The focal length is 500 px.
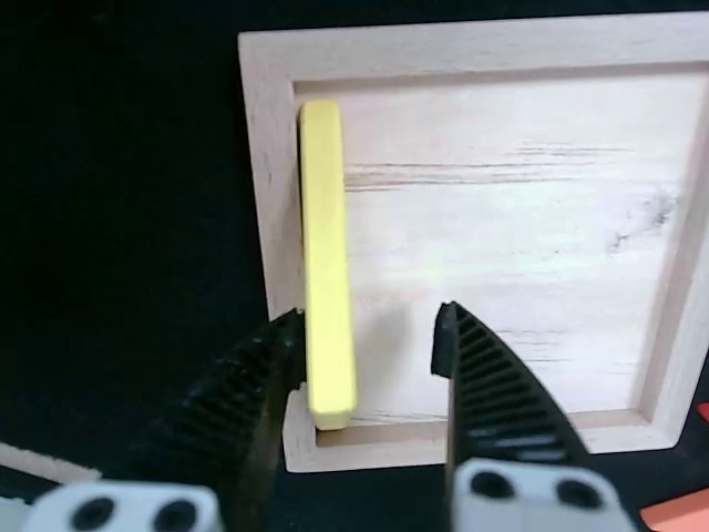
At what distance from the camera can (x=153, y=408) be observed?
0.156m

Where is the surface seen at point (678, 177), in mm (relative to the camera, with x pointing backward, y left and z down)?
(-135, -89, -22)

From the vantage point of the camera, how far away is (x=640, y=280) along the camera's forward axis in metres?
0.149

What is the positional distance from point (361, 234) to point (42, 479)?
0.433ft

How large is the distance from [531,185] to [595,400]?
78mm

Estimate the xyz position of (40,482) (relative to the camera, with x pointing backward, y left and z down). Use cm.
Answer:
(-16.4, 10.0, 7.3)

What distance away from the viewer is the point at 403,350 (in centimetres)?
15.3

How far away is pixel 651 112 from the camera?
0.421ft

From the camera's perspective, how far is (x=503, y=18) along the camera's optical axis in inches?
4.61

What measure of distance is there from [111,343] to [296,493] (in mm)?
82

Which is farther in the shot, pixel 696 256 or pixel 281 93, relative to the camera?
pixel 696 256

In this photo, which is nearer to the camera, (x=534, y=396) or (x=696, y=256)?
(x=534, y=396)

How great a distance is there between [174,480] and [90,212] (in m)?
0.075

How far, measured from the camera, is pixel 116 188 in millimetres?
125

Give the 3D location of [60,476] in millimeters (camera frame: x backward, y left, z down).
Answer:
(-163, 93, 70)

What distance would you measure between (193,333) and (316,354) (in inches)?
2.05

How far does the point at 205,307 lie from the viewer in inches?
5.53

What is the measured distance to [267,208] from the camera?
12.7 cm

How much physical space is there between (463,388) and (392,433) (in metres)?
0.069

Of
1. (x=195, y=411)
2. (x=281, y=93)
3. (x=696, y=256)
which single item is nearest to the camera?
(x=195, y=411)

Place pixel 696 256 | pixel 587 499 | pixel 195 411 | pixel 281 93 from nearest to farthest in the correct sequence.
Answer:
1. pixel 587 499
2. pixel 195 411
3. pixel 281 93
4. pixel 696 256

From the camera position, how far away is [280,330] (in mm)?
120

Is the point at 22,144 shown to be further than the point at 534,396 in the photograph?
Yes
